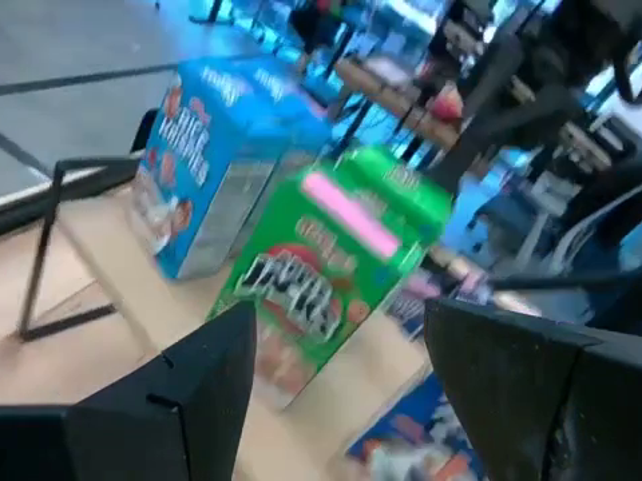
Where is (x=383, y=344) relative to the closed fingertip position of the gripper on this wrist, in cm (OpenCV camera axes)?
(4.6, 6.5, 24.6)

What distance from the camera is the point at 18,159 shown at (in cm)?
164.2

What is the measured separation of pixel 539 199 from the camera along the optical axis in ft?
7.710

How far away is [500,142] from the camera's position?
13.64 inches

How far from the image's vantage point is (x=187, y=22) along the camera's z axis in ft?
13.218

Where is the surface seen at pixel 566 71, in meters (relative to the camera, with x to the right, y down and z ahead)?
(0.189, -0.130, 0.342)

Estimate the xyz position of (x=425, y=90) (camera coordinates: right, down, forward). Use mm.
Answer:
(501, -722, 2108)

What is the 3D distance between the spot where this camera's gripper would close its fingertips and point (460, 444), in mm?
126

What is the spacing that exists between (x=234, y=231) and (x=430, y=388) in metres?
0.152

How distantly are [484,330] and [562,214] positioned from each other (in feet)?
8.617

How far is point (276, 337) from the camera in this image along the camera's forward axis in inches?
9.29

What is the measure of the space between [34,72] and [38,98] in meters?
0.243

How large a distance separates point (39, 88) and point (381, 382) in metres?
2.447

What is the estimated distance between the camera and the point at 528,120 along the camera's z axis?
0.344 m

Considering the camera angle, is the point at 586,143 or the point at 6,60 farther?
the point at 6,60

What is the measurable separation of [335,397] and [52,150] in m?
1.970

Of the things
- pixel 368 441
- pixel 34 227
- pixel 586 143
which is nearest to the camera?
pixel 368 441

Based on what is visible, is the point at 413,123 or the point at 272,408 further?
the point at 413,123

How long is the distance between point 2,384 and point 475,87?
442 mm

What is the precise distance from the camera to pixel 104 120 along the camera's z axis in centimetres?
217.1

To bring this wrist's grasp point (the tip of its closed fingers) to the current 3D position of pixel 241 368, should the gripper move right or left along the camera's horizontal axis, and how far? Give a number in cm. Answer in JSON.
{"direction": "left", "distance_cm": 2.1}

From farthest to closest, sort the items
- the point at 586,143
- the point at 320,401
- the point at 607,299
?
the point at 607,299 → the point at 586,143 → the point at 320,401

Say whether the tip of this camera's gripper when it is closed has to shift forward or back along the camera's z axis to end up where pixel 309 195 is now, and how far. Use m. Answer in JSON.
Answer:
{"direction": "forward", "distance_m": 0.095}

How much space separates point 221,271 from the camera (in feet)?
1.008

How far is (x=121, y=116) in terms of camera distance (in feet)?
7.466

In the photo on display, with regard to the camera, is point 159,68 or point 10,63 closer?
point 10,63

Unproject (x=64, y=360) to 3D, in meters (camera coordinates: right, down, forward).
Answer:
(-0.219, 0.102, 0.356)
